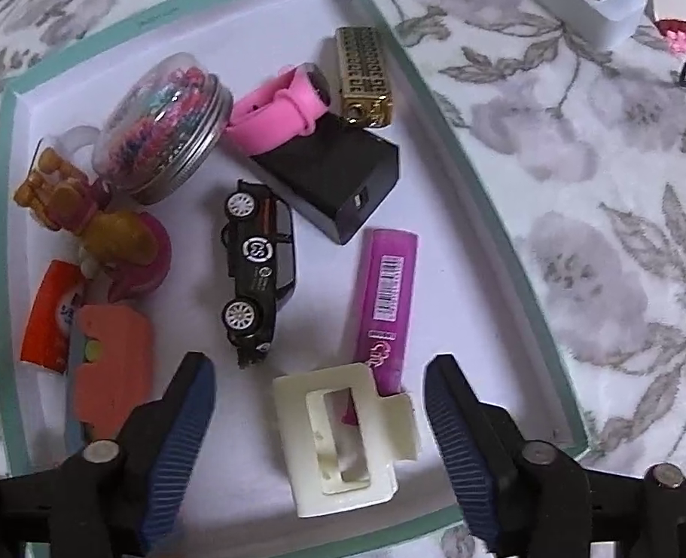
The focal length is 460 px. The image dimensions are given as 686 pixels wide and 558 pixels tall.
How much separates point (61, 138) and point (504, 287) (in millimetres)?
262

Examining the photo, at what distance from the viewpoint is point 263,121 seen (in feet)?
0.56

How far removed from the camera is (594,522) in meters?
0.07

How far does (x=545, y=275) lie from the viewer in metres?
0.19

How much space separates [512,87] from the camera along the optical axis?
22.3 cm

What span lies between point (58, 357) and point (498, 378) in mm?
192

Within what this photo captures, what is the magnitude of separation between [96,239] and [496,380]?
6.87 inches

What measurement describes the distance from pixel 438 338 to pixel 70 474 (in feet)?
0.49

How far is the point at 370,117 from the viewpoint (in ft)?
0.59

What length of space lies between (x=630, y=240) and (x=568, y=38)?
13.2 cm

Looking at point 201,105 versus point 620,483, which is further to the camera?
point 201,105

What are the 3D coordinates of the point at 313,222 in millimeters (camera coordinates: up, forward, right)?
(24, 197, -13)

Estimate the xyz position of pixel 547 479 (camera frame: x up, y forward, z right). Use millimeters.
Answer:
(-37, 73, 37)

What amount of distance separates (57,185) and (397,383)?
163 mm

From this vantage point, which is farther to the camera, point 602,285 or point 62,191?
point 602,285

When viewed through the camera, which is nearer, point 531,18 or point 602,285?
point 602,285

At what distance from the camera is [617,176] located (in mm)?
203

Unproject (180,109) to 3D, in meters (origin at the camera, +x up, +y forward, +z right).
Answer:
(0.067, 0.169, -0.065)

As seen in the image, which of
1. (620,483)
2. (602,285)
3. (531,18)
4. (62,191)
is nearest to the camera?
(620,483)

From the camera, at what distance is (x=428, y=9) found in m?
0.24

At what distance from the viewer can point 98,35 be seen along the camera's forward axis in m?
0.23

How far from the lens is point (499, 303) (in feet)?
0.62

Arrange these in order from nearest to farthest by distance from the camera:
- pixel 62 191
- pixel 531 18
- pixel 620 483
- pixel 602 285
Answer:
pixel 620 483 < pixel 62 191 < pixel 602 285 < pixel 531 18
